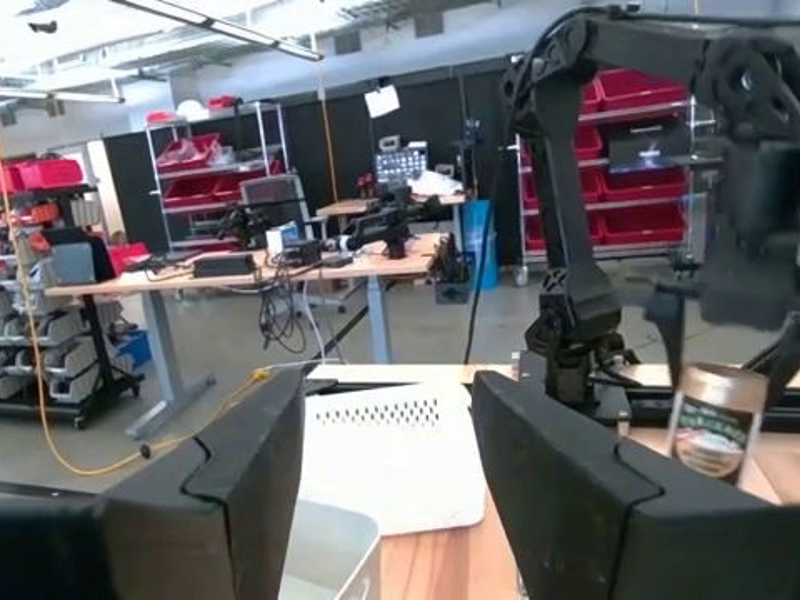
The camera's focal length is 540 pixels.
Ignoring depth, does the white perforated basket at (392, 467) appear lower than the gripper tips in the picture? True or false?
True.

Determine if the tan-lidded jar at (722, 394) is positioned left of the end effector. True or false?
False.

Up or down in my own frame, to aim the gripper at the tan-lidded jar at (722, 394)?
Down.

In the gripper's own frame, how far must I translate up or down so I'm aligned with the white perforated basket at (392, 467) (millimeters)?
Down 239mm.

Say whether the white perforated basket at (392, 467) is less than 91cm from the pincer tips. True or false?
True.

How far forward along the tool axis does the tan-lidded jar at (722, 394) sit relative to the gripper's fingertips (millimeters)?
260mm.

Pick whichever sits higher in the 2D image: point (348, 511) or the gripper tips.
The gripper tips.

